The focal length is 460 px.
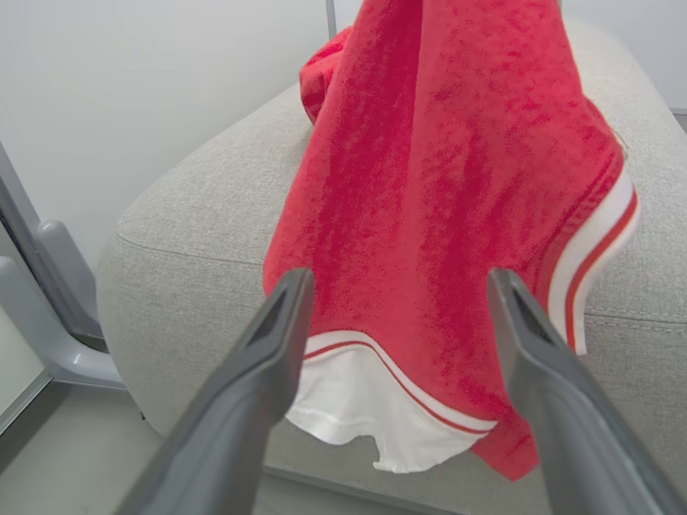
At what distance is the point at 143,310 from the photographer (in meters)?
0.393

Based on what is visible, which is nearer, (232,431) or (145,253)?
(232,431)

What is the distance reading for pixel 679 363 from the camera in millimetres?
245

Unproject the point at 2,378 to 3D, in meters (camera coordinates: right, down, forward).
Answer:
(-0.406, 0.145, 0.595)

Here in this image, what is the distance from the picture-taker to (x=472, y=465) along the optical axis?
0.331m

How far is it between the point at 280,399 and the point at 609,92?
56.6 cm

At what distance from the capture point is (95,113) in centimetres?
68.3

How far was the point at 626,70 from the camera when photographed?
585mm

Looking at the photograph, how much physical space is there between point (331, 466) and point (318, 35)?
1.265 metres

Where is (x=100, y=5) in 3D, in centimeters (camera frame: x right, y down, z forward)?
(-33.5, -35.1, 66.6)

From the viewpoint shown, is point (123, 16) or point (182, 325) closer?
point (182, 325)

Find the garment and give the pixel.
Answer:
(432, 163)

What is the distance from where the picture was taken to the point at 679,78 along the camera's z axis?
3.778 ft

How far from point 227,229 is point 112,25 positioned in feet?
1.664

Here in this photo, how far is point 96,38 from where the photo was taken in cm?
66.8

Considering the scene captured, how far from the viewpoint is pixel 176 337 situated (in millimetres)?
383

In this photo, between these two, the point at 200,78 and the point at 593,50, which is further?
the point at 200,78

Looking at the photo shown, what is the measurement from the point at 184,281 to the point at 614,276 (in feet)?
1.016
